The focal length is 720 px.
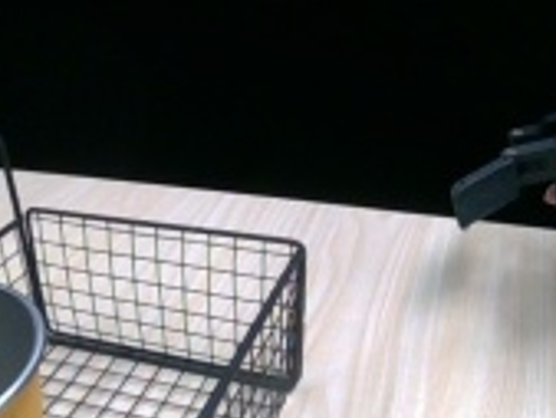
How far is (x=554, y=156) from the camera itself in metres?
0.40

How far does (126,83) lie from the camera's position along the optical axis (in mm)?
1379

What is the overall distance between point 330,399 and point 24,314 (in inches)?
7.24

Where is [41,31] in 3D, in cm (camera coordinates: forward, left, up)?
(142.8, 48.0, 35.7)

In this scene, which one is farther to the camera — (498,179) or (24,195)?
(24,195)

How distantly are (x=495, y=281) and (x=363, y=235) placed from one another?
94 mm

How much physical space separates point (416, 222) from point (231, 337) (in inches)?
7.40

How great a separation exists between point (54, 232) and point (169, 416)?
0.23 metres

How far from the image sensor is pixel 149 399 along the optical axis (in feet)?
1.09

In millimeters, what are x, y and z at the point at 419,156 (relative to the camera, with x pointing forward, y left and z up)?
(1172, -218, 80)

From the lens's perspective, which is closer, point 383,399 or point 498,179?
point 383,399

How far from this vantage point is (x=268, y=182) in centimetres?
130.7

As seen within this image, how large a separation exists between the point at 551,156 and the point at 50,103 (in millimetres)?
1259

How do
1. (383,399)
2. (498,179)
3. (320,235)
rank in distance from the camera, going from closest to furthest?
(383,399) < (498,179) < (320,235)

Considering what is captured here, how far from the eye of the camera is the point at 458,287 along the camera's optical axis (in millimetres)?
432

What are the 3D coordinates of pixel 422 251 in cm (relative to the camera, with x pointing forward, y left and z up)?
(47.6, -9.2, -2.9)

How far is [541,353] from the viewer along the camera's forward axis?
373 mm

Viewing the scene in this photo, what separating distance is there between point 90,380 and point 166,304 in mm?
79

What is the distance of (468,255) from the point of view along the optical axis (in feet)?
1.55

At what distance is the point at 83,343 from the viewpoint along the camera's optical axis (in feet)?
1.22

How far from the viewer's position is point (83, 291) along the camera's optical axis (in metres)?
0.43

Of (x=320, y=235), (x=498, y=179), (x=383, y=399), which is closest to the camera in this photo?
(x=383, y=399)
